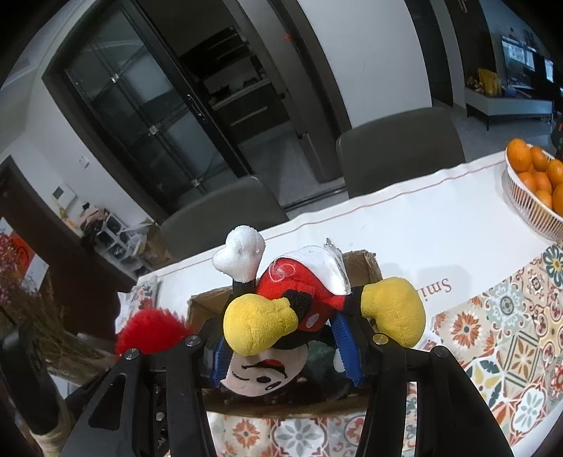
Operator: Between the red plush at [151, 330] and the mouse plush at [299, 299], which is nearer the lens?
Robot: The mouse plush
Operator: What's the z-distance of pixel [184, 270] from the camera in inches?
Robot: ~22.5 in
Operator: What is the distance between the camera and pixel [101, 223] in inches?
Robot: ~49.0 in
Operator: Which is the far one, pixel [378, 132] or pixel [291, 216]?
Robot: Pixel [291, 216]
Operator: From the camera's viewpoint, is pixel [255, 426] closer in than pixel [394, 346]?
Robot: Nope
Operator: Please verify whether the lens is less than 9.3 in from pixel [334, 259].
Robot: Yep
